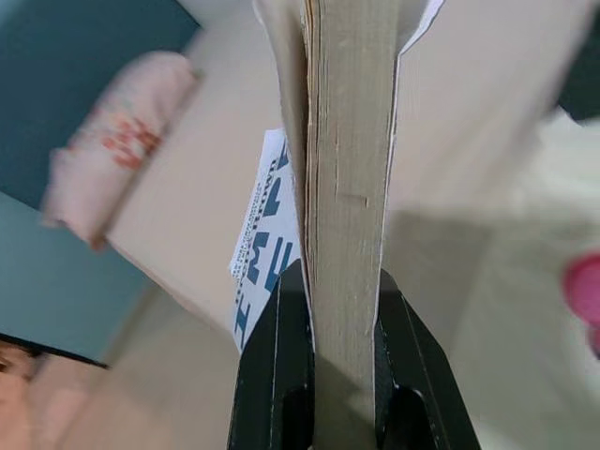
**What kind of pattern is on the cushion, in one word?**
Floral

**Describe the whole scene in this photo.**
A black gripper holds a flat piece that looks like cardboard or wood, seen edge-on, with white material bearing dark blue lettering on its side. Behind it is a blurry, pale indoor area with a cushion resting against a blue-green surface at the upper left. A bright pink object is partly visible at the right edge.

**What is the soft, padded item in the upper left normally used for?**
It is a cushion, normally used for resting or leaning on comfortably.

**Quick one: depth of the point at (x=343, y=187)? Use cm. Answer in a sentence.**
The point at (x=343, y=187) is at a depth of 6.5 centimeters.

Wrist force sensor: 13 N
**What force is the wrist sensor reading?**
The wrist force sensor reads 13 N.

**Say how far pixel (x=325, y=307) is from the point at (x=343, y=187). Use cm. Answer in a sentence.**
distance from pixel (x=325, y=307) to the point at (x=343, y=187) is roughly 2.1 centimeters

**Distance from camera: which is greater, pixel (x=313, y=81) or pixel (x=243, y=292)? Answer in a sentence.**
Depth comparison of pixel (x=313, y=81) and pixel (x=243, y=292): the farther is pixel (x=243, y=292).

